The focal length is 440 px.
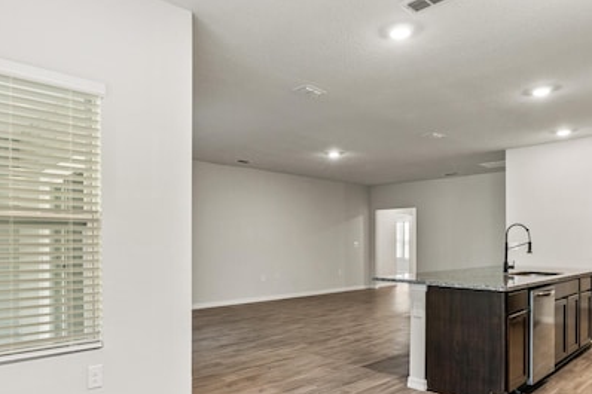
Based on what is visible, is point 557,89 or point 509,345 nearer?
point 509,345

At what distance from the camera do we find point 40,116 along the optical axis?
86.9 inches

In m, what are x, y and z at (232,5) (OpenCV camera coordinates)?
(-0.40, -1.18, 2.83)

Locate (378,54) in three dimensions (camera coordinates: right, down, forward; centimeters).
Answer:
(62, -109, 357)

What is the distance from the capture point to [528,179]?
686 centimetres

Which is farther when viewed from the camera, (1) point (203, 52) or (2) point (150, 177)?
(1) point (203, 52)

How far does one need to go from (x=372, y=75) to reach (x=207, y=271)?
5043mm

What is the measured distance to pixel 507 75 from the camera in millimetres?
4024

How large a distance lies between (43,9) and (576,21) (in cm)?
322

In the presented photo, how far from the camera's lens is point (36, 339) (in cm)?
210

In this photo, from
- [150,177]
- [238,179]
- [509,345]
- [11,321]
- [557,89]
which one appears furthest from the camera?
[238,179]

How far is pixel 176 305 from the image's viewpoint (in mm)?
2666

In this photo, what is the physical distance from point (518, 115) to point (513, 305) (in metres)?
2.79

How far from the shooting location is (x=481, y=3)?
2855 mm

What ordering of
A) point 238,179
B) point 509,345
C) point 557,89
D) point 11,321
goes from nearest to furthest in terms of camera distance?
point 11,321, point 509,345, point 557,89, point 238,179

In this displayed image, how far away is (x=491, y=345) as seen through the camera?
318 cm

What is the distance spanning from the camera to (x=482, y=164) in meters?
8.35

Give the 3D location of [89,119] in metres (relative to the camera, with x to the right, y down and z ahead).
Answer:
(-1.12, -0.41, 2.38)

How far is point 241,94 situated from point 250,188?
14.3 ft

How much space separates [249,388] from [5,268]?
2.11m

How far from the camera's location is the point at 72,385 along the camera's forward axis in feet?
7.19

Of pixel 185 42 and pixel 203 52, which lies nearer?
pixel 185 42

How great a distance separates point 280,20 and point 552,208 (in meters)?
5.35
